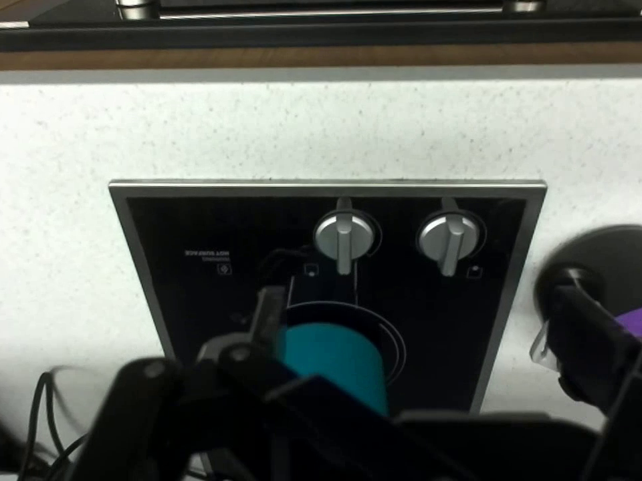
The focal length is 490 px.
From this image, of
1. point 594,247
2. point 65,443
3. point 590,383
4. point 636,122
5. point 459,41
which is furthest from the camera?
point 65,443

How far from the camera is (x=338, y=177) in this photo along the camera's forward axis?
0.34m

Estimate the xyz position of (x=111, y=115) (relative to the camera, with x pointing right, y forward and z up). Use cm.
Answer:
(-13.8, 32.4, 8.2)

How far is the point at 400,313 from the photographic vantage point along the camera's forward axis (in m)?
0.41

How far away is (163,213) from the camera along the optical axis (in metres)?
0.36

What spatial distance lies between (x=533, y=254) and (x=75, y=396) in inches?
18.77

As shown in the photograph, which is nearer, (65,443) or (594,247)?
(594,247)

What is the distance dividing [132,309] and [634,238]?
0.40 m

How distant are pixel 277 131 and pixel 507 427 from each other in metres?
0.26

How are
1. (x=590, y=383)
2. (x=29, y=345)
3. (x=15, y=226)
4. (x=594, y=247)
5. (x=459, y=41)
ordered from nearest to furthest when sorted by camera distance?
1. (x=590, y=383)
2. (x=594, y=247)
3. (x=15, y=226)
4. (x=459, y=41)
5. (x=29, y=345)

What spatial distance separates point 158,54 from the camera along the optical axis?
0.43m

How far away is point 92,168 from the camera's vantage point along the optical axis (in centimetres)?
34.9

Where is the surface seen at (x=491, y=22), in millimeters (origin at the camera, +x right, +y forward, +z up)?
(141, 404, 180)

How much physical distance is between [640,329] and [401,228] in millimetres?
176

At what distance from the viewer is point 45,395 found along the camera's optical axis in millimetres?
512

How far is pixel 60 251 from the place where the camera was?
399 millimetres

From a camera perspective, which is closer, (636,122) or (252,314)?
(636,122)

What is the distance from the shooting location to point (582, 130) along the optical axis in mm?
306

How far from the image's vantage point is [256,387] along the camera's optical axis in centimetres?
10.2

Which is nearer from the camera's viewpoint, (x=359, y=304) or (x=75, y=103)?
(x=75, y=103)

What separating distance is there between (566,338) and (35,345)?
1.583ft

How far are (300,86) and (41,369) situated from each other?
1.321 feet

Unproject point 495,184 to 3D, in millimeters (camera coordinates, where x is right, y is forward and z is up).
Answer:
(118, 332, 38)
